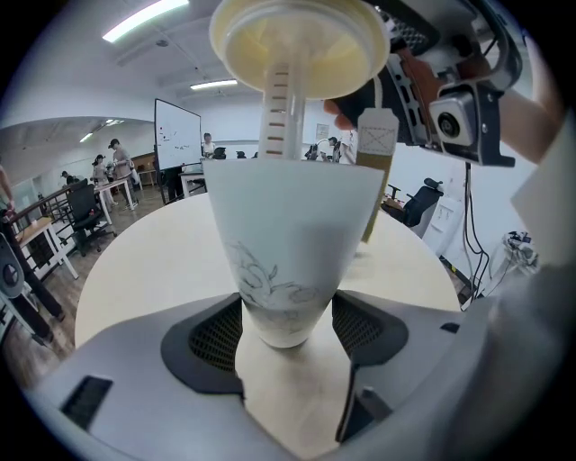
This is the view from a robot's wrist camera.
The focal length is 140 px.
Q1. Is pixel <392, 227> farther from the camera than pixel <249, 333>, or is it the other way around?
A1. Pixel <392, 227>

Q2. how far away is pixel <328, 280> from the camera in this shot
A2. Roughly 0.059 m

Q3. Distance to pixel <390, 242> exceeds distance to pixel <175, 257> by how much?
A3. Roughly 0.083 m

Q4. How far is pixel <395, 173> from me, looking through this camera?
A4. Roughly 3.156 m

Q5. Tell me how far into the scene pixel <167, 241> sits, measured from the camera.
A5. Roughly 0.270 m

